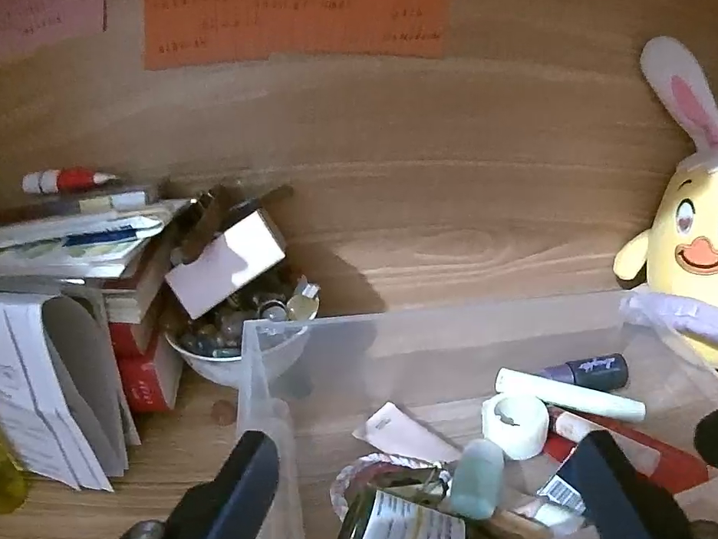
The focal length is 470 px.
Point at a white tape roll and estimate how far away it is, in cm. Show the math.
Position in the image: (515, 419)
Edge pixels: (481, 425), (548, 429)
Span in the image = √((548 − 481)² + (429 − 425)²) = 67 px
Physical span ≈ 3.9 cm
Distance from the camera = focal length × physical span ÷ span in the image = 470 × 3.9 ÷ 67 = 27.4 cm
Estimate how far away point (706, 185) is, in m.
0.311
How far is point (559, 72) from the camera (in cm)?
32.1
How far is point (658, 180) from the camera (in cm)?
39.5
